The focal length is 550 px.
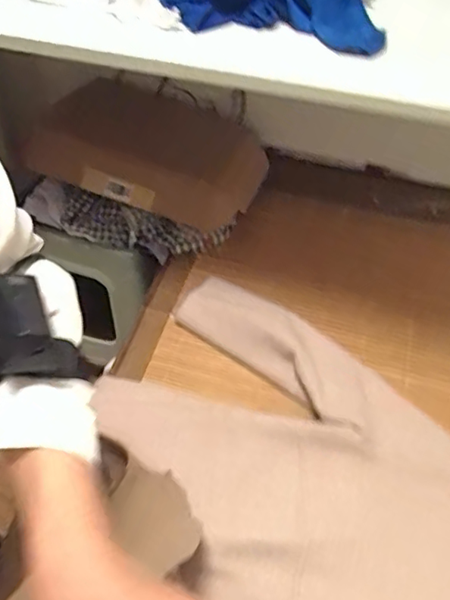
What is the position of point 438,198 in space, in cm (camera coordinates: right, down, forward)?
(42.6, -20.4, 110.0)

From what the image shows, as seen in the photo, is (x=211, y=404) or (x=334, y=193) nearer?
(x=211, y=404)

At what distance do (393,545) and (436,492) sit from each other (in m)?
0.087

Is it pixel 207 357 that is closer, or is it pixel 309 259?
pixel 207 357

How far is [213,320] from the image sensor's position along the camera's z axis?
2.801 ft

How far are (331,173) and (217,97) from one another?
28.5 cm

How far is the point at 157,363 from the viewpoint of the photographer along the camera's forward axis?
844mm

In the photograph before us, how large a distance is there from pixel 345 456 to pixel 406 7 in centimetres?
61.1

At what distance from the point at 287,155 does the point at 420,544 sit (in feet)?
2.542

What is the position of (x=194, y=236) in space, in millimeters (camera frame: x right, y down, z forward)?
(-54, -110, 952)

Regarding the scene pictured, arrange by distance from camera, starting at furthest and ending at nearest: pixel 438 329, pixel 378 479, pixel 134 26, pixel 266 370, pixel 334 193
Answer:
1. pixel 334 193
2. pixel 438 329
3. pixel 266 370
4. pixel 378 479
5. pixel 134 26

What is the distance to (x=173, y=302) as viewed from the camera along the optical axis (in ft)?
2.953

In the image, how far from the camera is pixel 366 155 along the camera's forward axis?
104.1 centimetres

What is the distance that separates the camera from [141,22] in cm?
62.6

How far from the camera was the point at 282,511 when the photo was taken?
693 mm

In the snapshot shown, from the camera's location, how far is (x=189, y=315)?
2.863 feet

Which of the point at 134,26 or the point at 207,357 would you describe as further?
the point at 207,357

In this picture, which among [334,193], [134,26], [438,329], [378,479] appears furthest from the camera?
[334,193]

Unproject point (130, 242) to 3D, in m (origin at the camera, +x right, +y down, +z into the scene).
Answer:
(-0.171, -0.104, 0.988)

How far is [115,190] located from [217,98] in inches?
11.00

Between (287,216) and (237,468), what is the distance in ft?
1.667

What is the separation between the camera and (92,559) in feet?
0.829

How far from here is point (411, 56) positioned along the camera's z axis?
811 mm
